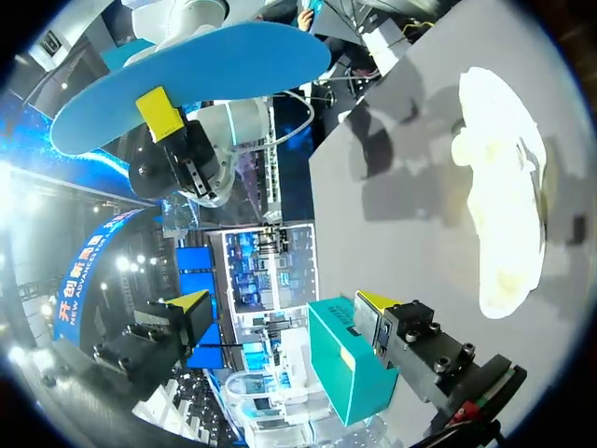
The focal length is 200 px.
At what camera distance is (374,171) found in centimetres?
45.7

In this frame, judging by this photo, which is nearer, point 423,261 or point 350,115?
point 423,261

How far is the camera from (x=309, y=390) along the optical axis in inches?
161.25

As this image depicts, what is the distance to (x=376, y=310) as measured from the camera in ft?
0.263

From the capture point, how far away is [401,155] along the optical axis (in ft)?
1.149

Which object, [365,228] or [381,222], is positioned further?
[365,228]

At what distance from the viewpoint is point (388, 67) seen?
0.521m

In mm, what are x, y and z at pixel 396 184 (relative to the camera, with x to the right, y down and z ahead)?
(227, -85, 380)

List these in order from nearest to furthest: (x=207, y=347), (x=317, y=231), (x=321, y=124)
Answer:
1. (x=317, y=231)
2. (x=321, y=124)
3. (x=207, y=347)

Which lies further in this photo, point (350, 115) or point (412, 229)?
point (350, 115)

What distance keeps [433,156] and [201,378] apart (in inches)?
338.97

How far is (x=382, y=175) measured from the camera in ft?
1.399

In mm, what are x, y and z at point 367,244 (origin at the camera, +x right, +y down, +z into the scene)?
(210, 57, 520)

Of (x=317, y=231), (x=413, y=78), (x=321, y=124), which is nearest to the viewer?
(x=413, y=78)

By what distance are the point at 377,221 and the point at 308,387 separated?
5.924 meters

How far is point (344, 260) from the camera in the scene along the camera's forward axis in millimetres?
669

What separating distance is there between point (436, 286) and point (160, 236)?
7105 millimetres

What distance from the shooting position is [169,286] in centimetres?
557.4

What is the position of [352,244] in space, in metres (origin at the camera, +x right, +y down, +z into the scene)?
(0.191, 0.066, 0.611)

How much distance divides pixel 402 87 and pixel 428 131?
12.2 cm

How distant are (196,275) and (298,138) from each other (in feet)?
18.741

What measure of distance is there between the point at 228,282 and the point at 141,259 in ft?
9.829

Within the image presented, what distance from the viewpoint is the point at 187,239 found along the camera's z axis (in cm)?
614.5
